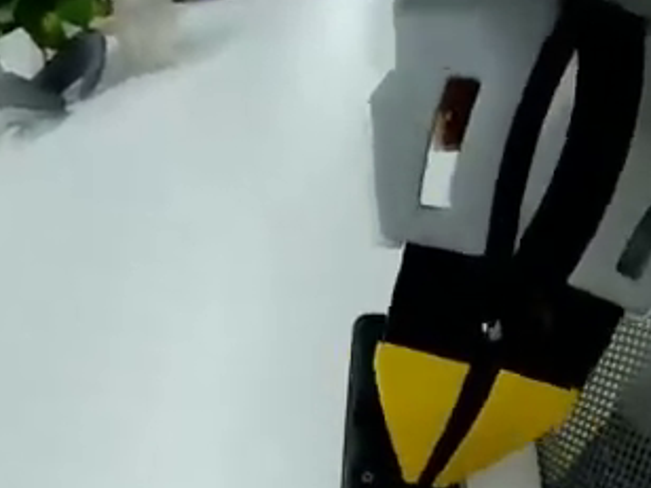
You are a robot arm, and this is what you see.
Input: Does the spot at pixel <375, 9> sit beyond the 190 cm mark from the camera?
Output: no
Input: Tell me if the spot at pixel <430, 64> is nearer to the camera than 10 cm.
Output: yes
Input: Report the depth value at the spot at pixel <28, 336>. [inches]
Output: 7.9 in
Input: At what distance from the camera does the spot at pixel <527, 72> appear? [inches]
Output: 2.9 in
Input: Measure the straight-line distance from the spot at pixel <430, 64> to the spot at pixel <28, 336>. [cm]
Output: 23.0 cm
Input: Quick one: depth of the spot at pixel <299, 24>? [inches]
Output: 30.6 in
